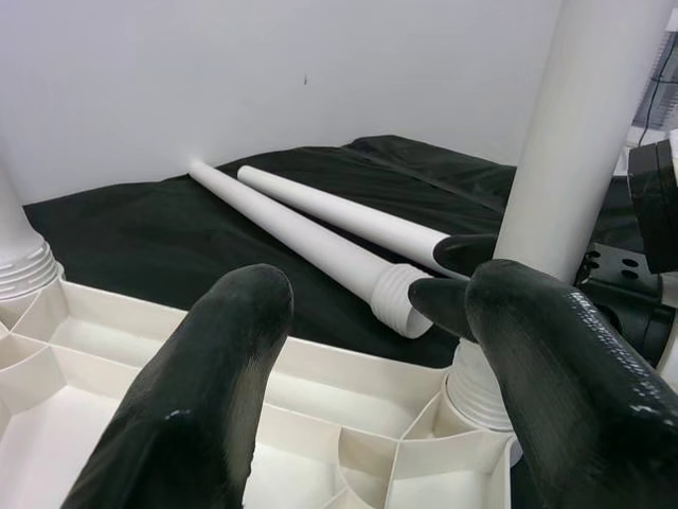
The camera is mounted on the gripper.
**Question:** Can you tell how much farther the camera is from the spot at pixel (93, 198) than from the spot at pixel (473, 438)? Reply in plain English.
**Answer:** Approximately 28.3 cm.

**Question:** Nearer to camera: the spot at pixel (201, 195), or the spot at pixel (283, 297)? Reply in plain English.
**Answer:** Closer: the spot at pixel (283, 297)

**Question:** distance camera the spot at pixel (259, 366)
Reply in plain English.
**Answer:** Depth: 7.7 cm.

